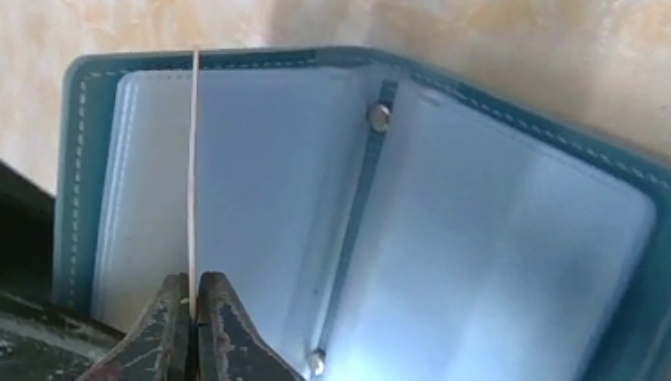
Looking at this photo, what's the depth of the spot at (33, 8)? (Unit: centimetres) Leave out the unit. 33.2
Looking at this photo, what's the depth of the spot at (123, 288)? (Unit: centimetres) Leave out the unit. 16.9
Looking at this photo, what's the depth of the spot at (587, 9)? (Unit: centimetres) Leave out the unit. 15.4
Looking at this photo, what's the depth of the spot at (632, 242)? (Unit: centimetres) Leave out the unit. 14.8
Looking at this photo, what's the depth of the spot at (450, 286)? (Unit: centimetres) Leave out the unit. 17.4
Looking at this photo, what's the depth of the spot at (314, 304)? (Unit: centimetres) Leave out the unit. 19.1
